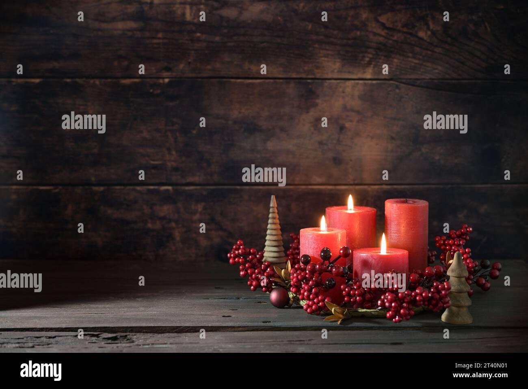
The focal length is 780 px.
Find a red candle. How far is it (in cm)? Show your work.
Location: (314, 251)
Edges: (322, 216), (340, 303)
Size in the image = sqrt((340 - 322)**2 + (303 - 216)**2) = 89 px
Actual size ~ 12.6 cm
Distance = focal length * actual size / size in the image = 780 * 12.6 / 89 = 110.4 cm
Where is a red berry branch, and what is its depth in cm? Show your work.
Location: (352, 290)
Edges: (240, 275), (498, 277)
Size in the image = sqrt((498 - 240)**2 + (277 - 275)**2) = 258 px
Actual size ~ 35.9 cm
Distance = focal length * actual size / size in the image = 780 * 35.9 / 258 = 108.5 cm
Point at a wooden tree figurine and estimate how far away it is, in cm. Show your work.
Location: (457, 293)
Edges: (457, 251), (458, 323)
Size in the image = sqrt((458 - 457)**2 + (323 - 251)**2) = 72 px
Actual size ~ 9.7 cm
Distance = focal length * actual size / size in the image = 780 * 9.7 / 72 = 105.1 cm
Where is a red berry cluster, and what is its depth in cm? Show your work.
Location: (415, 300)
Edges: (379, 306), (449, 292)
Size in the image = sqrt((449 - 379)**2 + (306 - 292)**2) = 71 px
Actual size ~ 9.4 cm
Distance = focal length * actual size / size in the image = 780 * 9.4 / 71 = 103.3 cm
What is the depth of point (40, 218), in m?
1.46
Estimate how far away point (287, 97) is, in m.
1.45
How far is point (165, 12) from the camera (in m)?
1.43
